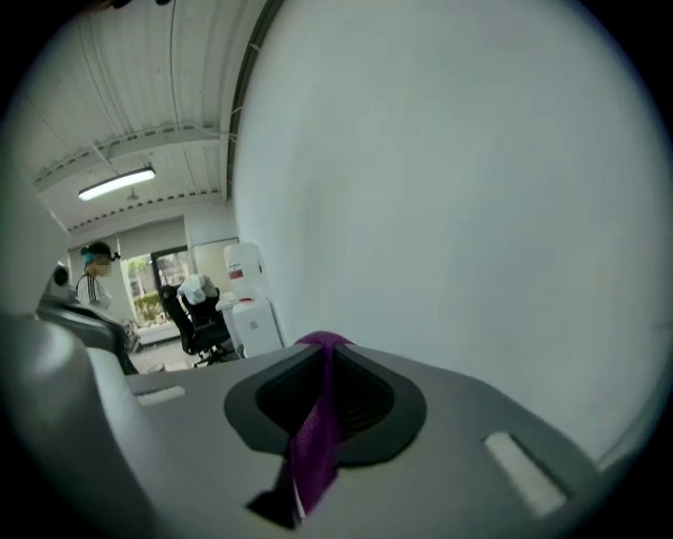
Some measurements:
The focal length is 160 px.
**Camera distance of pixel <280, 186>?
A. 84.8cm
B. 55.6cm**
B

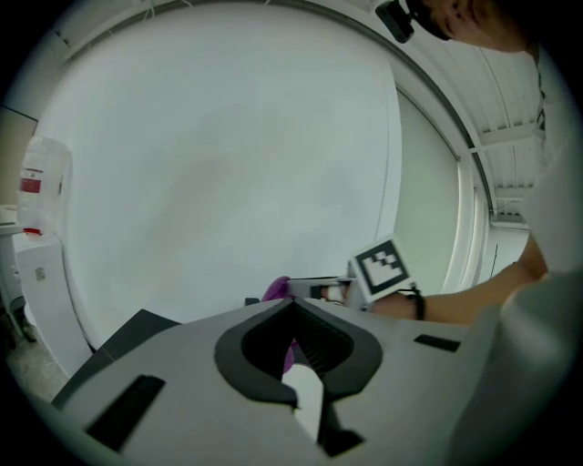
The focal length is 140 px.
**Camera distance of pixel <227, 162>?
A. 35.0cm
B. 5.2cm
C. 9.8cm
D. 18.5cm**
A

